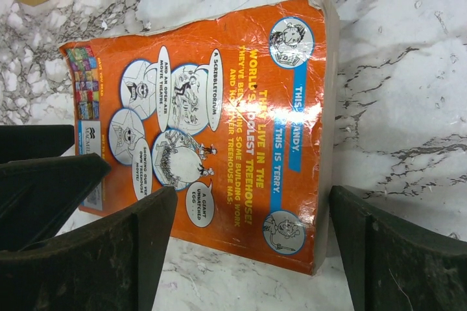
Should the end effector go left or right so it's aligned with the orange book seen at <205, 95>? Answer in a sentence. To center on the orange book seen at <205, 95>, the arm must translate left.
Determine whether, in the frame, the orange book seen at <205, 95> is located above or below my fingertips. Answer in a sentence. The orange book seen at <205, 95> appears above the fingertips in the frame.
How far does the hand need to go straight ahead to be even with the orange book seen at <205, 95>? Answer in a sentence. The approach depth from the fingertips to the orange book seen at <205, 95> is about 4.4 cm.
